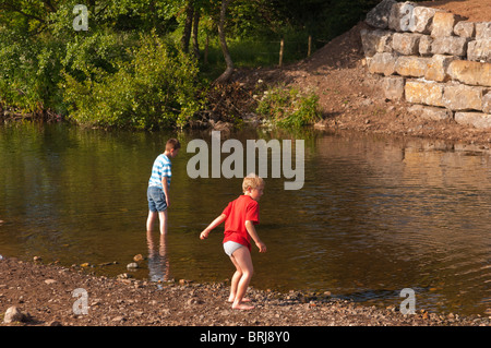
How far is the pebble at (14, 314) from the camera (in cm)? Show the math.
Endpoints: (3, 316), (25, 316)
Physical size ≈ 24.3 cm
Size in the image = 25 - 3 = 22 px
Focal length ≈ 700 px
Distance from the camera = focal length · physical size / size in the image = 700 · 24.3 / 22 = 773.2 cm
